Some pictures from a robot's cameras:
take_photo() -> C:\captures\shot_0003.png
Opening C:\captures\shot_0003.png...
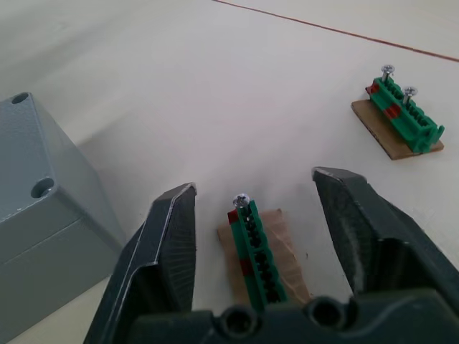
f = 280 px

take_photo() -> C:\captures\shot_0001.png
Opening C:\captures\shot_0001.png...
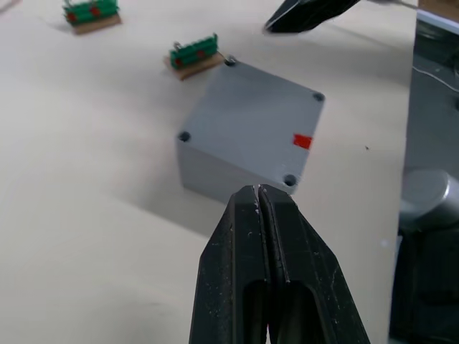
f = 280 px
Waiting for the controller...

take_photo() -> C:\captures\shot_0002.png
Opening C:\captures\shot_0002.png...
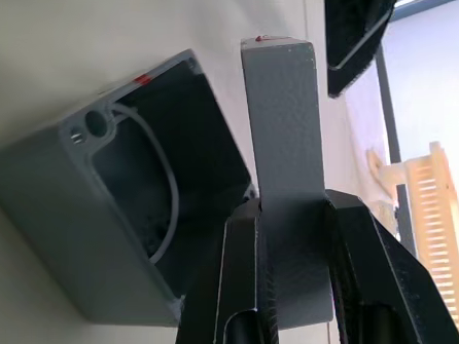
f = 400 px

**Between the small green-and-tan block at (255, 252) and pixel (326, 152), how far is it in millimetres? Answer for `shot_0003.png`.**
69 mm.

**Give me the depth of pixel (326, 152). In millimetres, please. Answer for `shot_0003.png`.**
142 mm.

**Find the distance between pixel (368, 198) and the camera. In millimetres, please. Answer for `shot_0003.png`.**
72 mm.

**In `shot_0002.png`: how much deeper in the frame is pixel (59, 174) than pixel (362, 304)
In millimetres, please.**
39 mm.

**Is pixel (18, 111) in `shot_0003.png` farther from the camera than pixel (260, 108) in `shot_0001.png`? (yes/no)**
No.

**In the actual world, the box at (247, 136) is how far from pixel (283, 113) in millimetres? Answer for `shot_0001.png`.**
30 mm.

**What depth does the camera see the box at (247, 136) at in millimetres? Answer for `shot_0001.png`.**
163 mm.

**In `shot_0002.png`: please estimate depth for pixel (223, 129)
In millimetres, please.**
165 mm.

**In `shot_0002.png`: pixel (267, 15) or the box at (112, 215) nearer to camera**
The box at (112, 215).

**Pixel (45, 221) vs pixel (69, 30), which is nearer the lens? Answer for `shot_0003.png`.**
Pixel (45, 221).

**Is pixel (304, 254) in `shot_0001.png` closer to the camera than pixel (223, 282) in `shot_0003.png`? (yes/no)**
Yes.

